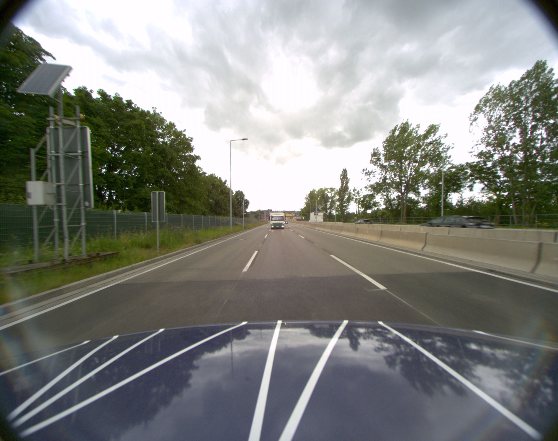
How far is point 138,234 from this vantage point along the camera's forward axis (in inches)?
448

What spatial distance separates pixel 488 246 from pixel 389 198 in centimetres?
4323

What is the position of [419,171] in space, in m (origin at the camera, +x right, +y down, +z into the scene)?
(25.36, -9.33, 35.59)

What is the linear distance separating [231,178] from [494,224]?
867 inches

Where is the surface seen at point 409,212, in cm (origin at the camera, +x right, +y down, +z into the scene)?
(3197, -247, 4851)

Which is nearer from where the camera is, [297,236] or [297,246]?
[297,246]

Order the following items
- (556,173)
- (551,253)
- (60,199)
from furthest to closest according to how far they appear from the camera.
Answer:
(556,173), (60,199), (551,253)

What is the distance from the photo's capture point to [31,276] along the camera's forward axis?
15.0 ft

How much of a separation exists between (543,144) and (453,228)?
24.1 meters

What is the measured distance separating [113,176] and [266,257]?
1608cm

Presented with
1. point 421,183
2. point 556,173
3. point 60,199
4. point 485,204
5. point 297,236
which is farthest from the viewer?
point 421,183

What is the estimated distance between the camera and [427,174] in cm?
3640

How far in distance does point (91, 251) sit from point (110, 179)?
11.5 metres

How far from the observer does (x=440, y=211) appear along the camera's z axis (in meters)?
32.2

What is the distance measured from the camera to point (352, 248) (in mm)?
9513

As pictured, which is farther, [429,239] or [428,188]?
[428,188]

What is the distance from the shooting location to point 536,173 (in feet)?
67.5

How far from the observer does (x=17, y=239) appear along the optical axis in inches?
266

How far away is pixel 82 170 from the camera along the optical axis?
594cm

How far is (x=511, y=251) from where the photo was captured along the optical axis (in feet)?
17.0

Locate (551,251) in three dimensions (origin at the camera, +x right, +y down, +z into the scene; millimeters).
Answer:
(6112, 653, 4414)

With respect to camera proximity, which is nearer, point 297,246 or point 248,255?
point 248,255

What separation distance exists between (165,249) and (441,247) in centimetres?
1270
